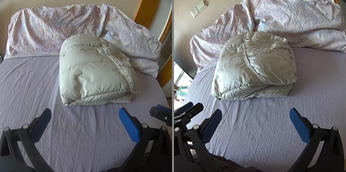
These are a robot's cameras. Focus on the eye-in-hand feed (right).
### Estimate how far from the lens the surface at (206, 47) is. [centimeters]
Approx. 40.3 cm

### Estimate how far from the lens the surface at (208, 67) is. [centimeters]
Approx. 48.3 cm

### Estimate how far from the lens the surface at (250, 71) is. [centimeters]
Approx. 21.1 cm

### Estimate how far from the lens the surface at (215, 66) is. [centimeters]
Approx. 46.5 cm

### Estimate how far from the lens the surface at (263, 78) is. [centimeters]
Approx. 20.1 cm

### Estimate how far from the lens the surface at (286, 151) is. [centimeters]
Approx. 13.0 cm

